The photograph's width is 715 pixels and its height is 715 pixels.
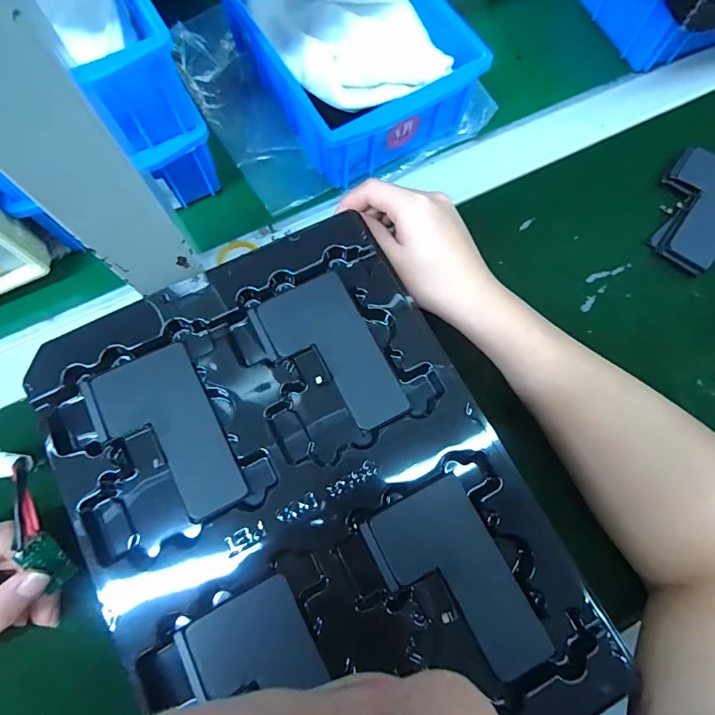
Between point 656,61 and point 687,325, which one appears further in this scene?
point 656,61

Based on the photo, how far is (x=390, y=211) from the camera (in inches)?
11.04

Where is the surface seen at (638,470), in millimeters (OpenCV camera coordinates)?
(149, 60, 232)

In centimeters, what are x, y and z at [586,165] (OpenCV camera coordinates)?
(18.4, -15.3, 35.2)

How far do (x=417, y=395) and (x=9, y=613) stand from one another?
0.24m

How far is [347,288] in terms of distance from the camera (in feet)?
0.86

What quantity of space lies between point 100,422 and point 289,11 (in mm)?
343

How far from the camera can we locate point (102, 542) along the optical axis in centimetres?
21.9

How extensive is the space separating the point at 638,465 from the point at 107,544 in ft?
0.92

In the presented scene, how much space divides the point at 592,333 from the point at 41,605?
385 millimetres

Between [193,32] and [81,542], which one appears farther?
[193,32]

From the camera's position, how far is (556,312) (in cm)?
31.9

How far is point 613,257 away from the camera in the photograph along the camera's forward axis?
33.3 cm

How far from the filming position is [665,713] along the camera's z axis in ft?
0.65

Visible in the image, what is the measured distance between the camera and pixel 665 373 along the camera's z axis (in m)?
0.31

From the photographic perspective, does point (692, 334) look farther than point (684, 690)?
Yes

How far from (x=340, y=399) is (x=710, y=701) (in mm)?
213

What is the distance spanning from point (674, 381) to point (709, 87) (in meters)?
0.27

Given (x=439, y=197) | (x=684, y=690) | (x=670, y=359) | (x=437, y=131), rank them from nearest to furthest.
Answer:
(x=684, y=690) < (x=439, y=197) < (x=670, y=359) < (x=437, y=131)

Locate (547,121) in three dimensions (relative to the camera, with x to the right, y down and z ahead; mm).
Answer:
(162, -200, 373)

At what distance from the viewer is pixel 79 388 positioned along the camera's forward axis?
0.783ft

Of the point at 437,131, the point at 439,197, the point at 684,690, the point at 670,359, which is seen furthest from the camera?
the point at 437,131

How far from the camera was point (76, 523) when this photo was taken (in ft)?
0.71
